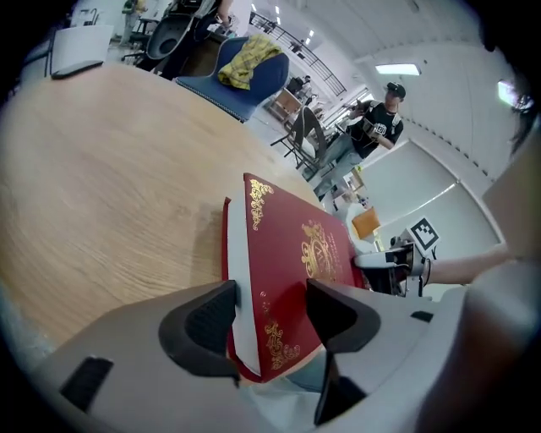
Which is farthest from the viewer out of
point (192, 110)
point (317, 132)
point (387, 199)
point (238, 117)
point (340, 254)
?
point (387, 199)

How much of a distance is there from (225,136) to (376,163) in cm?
363.5

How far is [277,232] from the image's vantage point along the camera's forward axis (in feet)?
0.347

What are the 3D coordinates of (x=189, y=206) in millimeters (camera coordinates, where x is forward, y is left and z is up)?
(123, 86, 13)

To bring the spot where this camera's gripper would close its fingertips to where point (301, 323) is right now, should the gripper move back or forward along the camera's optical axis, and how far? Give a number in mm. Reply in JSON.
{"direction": "back", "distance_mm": 27}

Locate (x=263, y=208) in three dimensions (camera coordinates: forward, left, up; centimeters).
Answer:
(10.7, 0.6, 0.9)

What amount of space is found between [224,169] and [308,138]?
132.1cm

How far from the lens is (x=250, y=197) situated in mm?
104

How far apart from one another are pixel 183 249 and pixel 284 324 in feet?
0.342

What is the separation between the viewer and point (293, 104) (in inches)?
93.54

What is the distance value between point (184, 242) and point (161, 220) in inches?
1.23

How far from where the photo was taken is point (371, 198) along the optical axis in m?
2.407

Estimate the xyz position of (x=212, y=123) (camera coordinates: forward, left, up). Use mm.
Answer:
(223, 123, 203)

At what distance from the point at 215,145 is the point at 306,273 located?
0.240 meters

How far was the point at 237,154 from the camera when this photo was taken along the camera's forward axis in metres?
0.227

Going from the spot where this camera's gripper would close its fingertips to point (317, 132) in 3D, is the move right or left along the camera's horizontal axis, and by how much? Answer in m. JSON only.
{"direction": "right", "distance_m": 0.466}

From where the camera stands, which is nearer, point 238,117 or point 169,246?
point 169,246

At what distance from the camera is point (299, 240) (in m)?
0.116

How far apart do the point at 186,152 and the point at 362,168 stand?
3.676m

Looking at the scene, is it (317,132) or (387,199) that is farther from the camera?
(387,199)

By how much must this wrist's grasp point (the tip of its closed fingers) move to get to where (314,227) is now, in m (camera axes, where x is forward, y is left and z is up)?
(0.027, -0.041, 0.044)

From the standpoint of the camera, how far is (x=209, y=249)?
11.7 cm

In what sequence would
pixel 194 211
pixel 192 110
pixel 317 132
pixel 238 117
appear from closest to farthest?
pixel 194 211 < pixel 192 110 < pixel 238 117 < pixel 317 132

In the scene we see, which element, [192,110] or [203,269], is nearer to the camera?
[203,269]

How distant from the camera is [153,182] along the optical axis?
0.345 ft

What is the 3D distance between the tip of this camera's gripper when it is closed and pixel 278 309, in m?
0.033

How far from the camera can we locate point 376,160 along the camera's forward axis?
2414 mm
